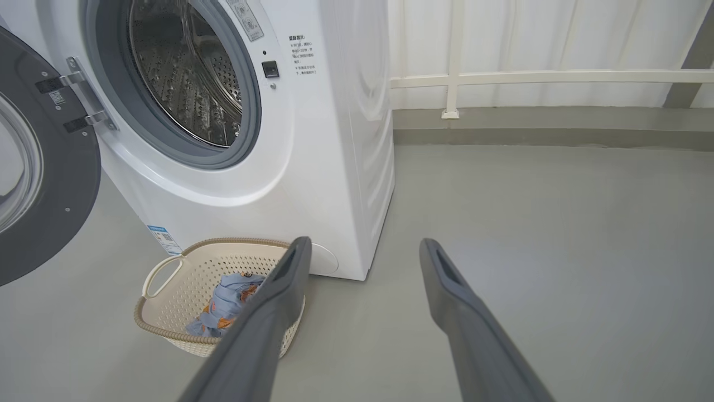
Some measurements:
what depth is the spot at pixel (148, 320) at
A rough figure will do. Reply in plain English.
The distance between the lens and the spot at pixel (148, 320) is 48 centimetres.
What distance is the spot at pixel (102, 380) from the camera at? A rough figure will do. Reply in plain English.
The distance between the lens and the spot at pixel (102, 380) is 50 centimetres.
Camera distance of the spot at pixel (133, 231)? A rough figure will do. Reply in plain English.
Relative to the camera, the spot at pixel (133, 231) sits at a depth of 91 centimetres.
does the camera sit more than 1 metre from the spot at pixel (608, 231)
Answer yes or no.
no
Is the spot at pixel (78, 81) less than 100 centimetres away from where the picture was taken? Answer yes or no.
yes
